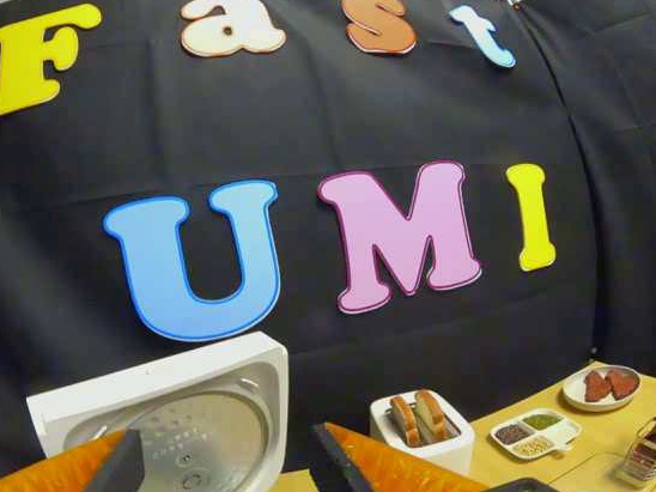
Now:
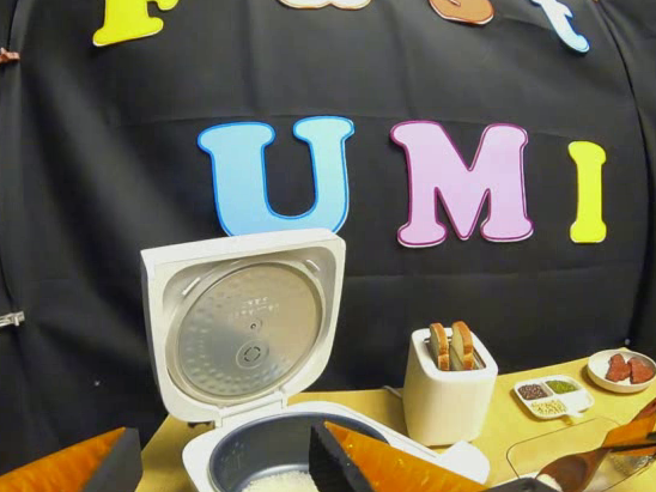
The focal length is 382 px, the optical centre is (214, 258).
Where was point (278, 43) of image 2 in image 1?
[187, 100]
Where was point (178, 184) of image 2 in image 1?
[88, 276]
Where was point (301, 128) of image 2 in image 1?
[218, 198]
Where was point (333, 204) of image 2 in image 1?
[262, 281]
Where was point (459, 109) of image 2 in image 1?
[390, 153]
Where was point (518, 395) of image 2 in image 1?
[497, 440]
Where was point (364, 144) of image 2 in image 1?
[290, 208]
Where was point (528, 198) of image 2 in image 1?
[472, 236]
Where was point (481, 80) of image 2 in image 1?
[408, 115]
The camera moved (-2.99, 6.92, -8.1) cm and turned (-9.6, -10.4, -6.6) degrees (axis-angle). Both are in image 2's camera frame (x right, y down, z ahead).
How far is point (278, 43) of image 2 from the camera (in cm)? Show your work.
Match in image 1: (187, 100)
Lens distortion: too large to triangulate
Estimated depth ≈ 73.5 cm
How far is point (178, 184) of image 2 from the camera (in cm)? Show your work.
Match in image 1: (88, 276)
Lens distortion: too large to triangulate
Estimated depth ≈ 80.4 cm
